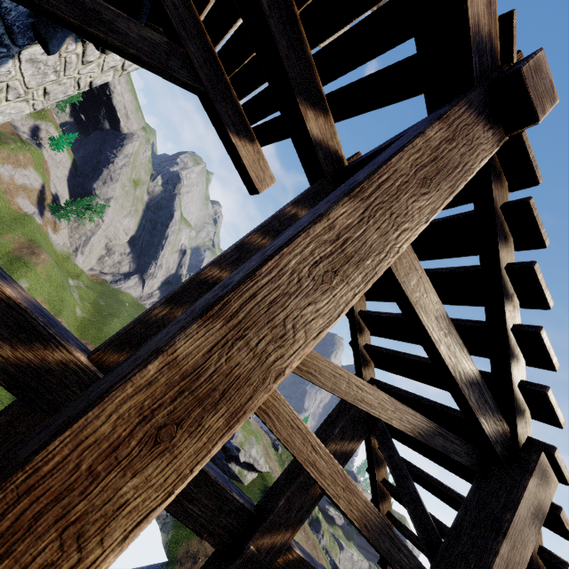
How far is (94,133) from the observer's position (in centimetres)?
7619

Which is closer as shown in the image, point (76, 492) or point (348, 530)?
point (76, 492)

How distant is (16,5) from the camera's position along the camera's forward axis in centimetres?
269

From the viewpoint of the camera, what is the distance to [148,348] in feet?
2.86

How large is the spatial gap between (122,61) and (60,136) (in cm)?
7367

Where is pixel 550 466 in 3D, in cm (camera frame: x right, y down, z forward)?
(169, 115, 181)

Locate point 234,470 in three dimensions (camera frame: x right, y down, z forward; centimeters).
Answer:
(-778, 2885, 4406)

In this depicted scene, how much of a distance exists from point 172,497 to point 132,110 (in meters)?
97.5

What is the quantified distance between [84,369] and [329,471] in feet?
5.32

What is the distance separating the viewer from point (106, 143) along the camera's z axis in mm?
73312

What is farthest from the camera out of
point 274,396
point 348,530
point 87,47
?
point 348,530

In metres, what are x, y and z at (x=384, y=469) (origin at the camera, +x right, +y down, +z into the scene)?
(1.12, 2.08, 3.20)

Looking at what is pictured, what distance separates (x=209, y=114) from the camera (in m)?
3.48

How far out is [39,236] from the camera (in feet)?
169

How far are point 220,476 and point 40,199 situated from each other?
7337 cm

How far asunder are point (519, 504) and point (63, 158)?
3436 inches

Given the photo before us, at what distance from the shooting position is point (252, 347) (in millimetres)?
914

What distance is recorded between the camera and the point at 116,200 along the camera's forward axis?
71.1 meters

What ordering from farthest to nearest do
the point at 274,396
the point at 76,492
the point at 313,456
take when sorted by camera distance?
the point at 313,456, the point at 274,396, the point at 76,492

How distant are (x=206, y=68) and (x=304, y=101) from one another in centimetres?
151

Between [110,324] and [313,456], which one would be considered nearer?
[313,456]

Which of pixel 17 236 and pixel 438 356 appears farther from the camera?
pixel 17 236

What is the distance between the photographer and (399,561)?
1.53 m
